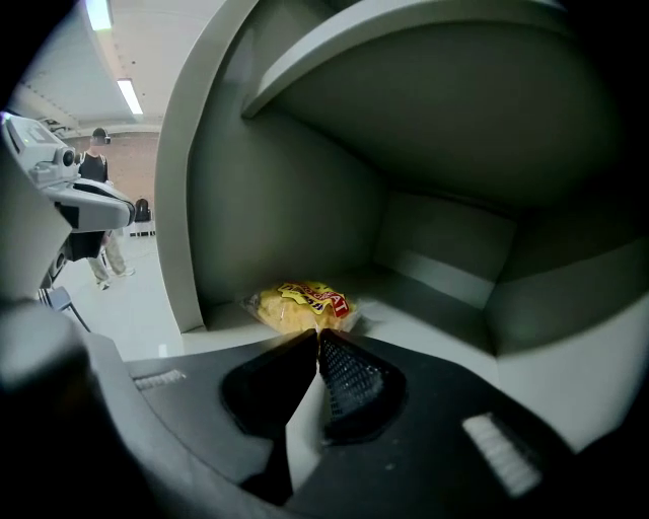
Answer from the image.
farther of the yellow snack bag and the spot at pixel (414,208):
The spot at pixel (414,208)
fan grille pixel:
Not in this picture
